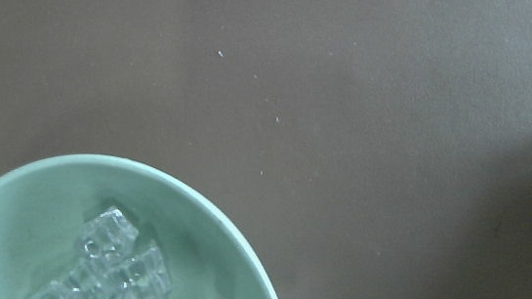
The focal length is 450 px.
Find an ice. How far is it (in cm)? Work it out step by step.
Position in the image: (107, 236)
Edge pixels: (86, 257), (127, 221)
Span in pixels = √((127 − 86)² + (257 − 221)²) = 55 px
Real span ≈ 2.3 cm
Depth = focal length × real span / span in pixels = 450 × 2.3 / 55 = 18.8 cm
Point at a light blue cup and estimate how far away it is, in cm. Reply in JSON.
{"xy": [8, 239], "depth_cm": 19.1}
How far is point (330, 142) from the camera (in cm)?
19.8
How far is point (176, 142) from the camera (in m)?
0.206
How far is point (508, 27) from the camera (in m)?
0.194
